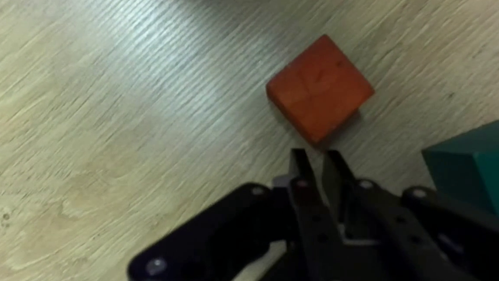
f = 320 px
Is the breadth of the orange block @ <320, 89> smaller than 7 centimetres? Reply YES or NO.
YES.
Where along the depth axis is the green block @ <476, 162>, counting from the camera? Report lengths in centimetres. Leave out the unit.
14.1
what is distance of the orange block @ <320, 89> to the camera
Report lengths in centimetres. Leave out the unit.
15.5
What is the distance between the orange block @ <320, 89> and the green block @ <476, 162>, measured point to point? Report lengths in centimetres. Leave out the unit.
7.6
